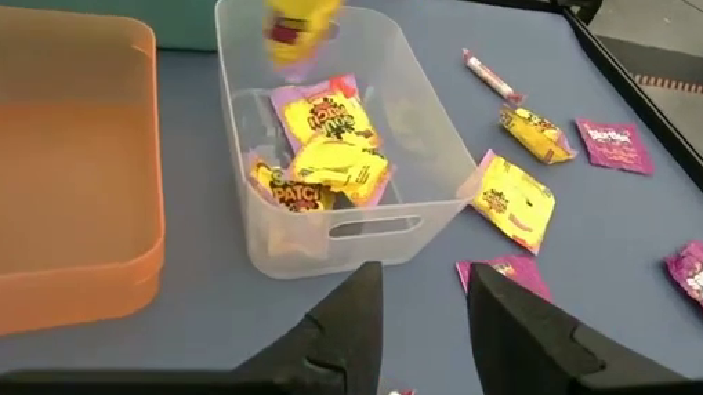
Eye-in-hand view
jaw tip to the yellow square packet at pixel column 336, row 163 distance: 8.1 inches
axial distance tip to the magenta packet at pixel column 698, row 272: 10.1 inches
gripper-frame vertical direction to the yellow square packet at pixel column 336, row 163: down
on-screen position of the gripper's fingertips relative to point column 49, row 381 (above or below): above
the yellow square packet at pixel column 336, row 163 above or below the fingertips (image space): above
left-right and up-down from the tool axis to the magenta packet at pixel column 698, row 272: 10.6 inches to the right, 5.7 inches down
